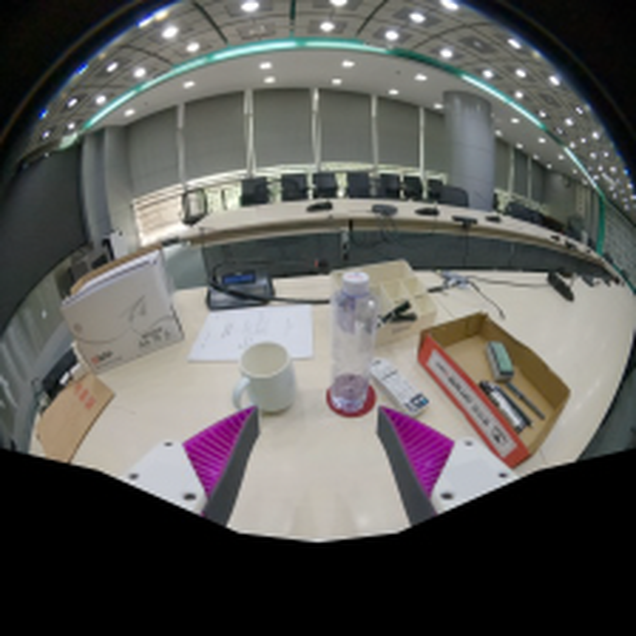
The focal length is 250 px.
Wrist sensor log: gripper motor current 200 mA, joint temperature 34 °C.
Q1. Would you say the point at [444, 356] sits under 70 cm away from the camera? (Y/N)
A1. Y

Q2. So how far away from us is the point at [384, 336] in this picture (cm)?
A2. 52.1 cm

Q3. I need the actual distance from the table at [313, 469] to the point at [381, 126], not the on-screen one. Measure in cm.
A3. 590.6 cm

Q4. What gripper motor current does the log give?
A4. The gripper motor current is 200 mA.

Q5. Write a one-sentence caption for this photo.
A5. A gripper with magenta-lined fingers reaches toward everyday items on a pale table.

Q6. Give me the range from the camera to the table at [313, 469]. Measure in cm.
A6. 31.5 cm

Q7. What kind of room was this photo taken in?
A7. A large conference room

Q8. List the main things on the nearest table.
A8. Mug, clear bottle, remote control, paper, boxes, divided tray, black electronic device

